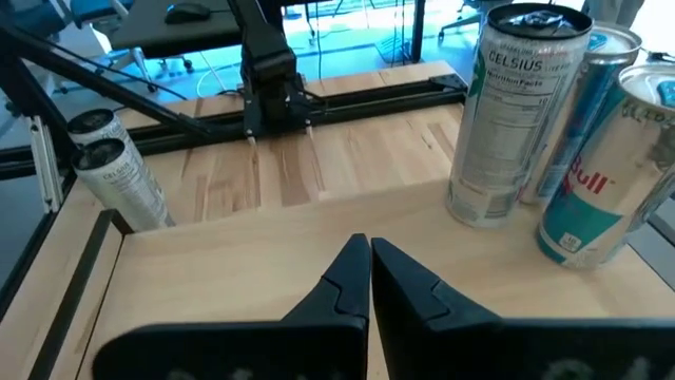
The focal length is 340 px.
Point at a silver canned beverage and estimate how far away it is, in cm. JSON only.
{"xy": [615, 43], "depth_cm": 21.2}
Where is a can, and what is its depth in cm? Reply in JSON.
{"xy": [533, 43], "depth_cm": 17.5}
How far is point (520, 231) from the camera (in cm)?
27.6
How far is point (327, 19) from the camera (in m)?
3.257
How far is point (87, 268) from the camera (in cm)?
23.7
